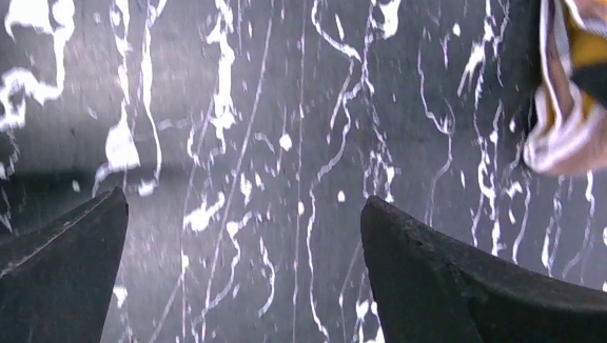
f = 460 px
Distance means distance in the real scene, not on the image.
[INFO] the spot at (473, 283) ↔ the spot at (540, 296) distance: 0.4 in
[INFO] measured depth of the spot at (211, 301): 8.5 in
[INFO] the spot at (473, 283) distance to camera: 3.3 in
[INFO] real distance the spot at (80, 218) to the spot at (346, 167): 6.3 in
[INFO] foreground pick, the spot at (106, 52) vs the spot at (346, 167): The spot at (106, 52)
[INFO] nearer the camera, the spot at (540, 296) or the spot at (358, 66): The spot at (540, 296)
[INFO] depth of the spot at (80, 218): 4.5 in
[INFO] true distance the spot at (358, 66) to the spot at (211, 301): 5.5 in
